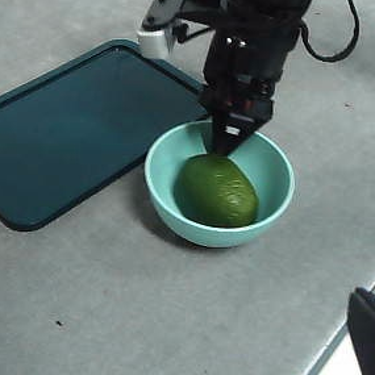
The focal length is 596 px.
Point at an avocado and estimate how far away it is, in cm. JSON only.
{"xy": [216, 189], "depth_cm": 48.4}
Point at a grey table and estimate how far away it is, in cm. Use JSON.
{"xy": [95, 310], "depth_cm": 45.6}
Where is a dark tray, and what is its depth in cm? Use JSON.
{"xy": [55, 128], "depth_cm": 59.5}
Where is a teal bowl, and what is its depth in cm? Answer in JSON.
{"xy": [270, 215], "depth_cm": 48.2}
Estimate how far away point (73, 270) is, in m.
0.481
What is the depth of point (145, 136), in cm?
59.4
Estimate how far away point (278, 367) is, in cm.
42.9
